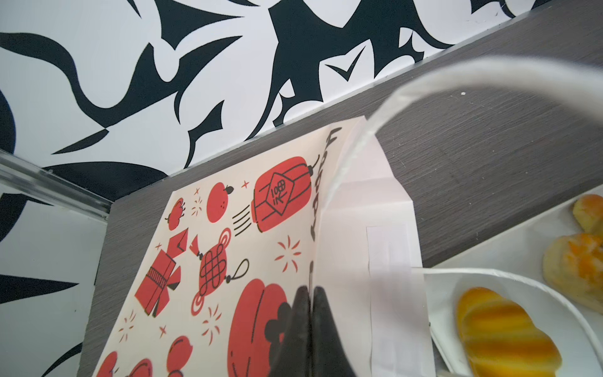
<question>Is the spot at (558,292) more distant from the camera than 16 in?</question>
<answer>no</answer>
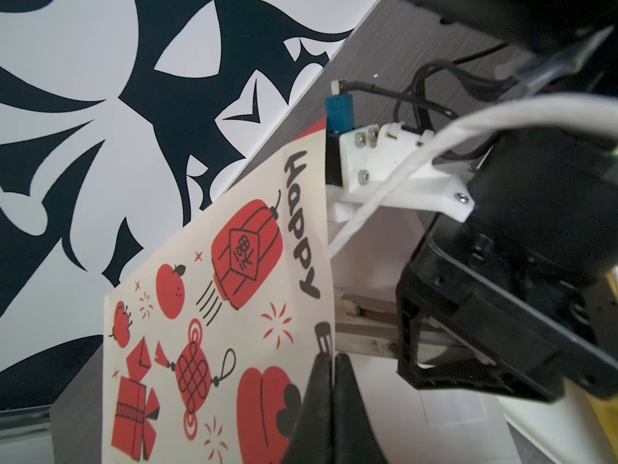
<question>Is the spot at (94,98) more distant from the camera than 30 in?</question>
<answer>no</answer>
